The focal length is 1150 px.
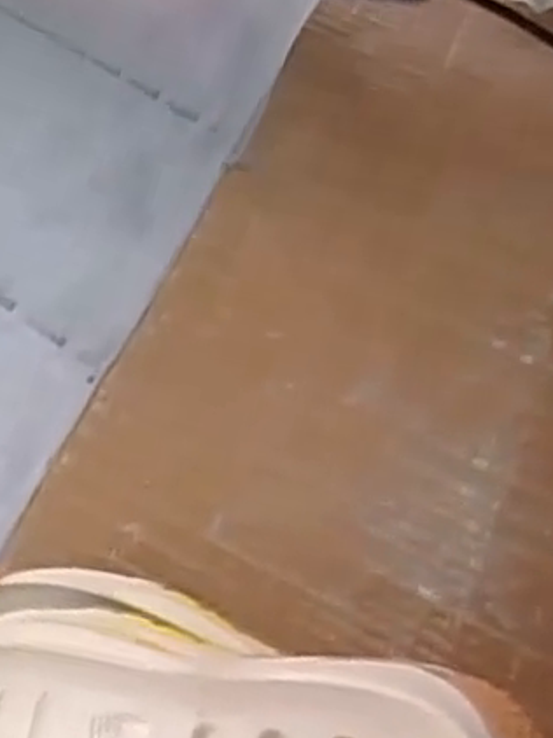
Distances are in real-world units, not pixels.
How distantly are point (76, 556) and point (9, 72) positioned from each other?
0.888 ft

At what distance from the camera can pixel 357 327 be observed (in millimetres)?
507

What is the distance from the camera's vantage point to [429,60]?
1.805 ft

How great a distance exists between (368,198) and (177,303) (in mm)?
100

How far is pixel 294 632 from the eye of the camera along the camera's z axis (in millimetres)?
470

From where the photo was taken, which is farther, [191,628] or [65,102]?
[65,102]

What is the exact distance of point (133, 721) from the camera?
36.7 cm

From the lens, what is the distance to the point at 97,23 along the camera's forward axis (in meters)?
0.603

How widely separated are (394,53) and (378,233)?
99mm

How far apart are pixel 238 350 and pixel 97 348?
8.1 centimetres

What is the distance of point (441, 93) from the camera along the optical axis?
0.546 meters

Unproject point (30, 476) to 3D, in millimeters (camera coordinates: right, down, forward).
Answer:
(-110, 47, 531)

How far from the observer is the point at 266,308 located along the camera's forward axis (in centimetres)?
51.2

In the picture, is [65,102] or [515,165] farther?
[65,102]

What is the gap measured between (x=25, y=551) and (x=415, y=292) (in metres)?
0.197

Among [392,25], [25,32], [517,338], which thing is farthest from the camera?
[25,32]

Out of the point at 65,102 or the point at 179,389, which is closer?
the point at 179,389

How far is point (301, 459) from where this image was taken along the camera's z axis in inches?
19.39

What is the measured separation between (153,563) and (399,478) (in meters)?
0.106

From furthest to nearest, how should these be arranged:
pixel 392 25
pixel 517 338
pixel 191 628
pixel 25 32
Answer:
pixel 25 32, pixel 392 25, pixel 517 338, pixel 191 628

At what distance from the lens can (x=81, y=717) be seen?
37.7 centimetres

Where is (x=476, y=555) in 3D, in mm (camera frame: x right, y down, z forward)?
(80, 73, 473)

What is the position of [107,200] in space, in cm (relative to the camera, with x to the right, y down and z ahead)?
(-8.5, -8.5, 57.4)
